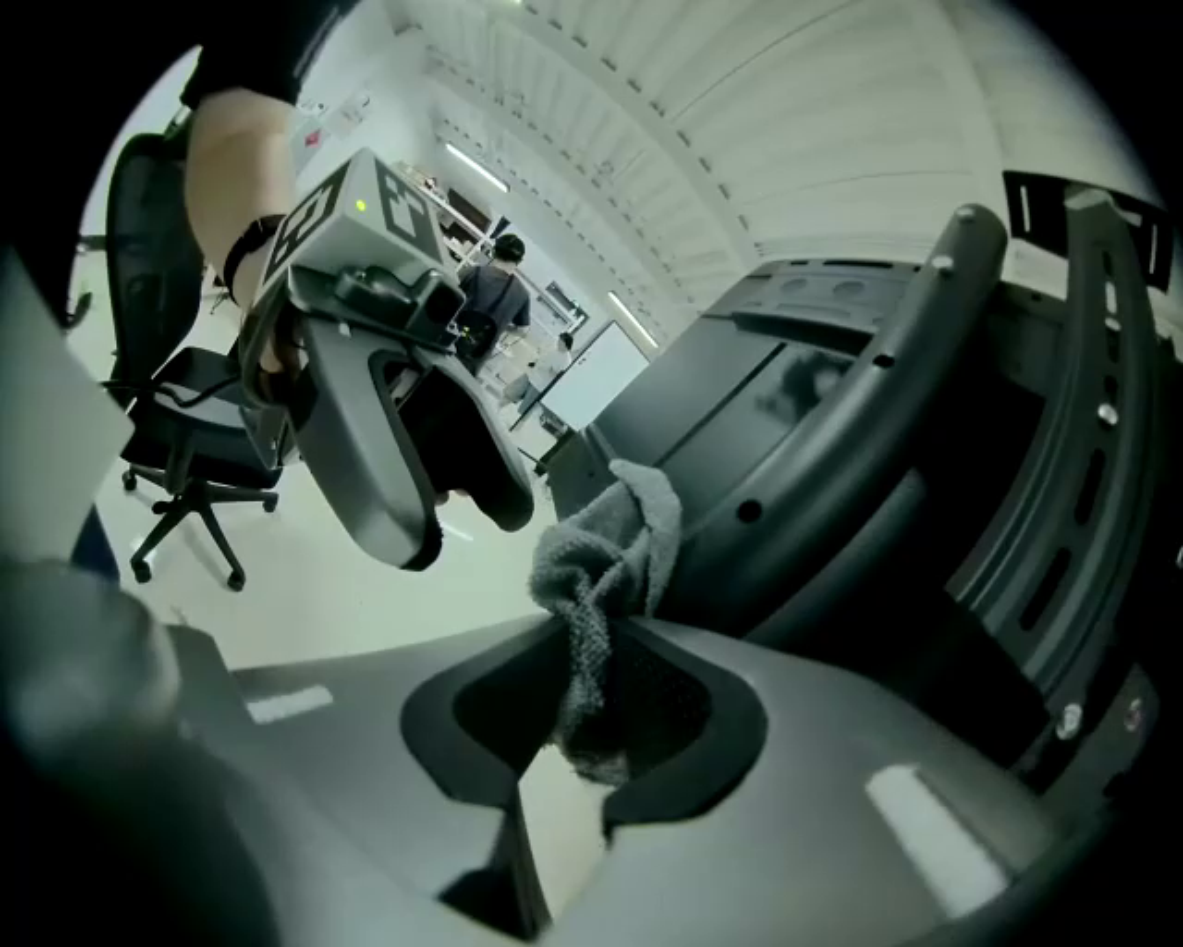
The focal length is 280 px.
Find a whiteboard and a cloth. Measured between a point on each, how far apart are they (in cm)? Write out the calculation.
Whiteboard: at (610, 363), depth: about 221.4 cm
Cloth: at (605, 563), depth: about 10.9 cm
Offset in the image plane: about 96.6 cm
Depth offset = 221.4 - 10.9 = 210.5 cm
Straight-line distance = sqrt(offset in the image plane^2 + depth offset^2) = sqrt(96.6^2 + 210.5^2) = 231.6 cm
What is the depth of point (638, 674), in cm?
8.1
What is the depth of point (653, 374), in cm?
51.7
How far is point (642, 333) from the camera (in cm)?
441.5
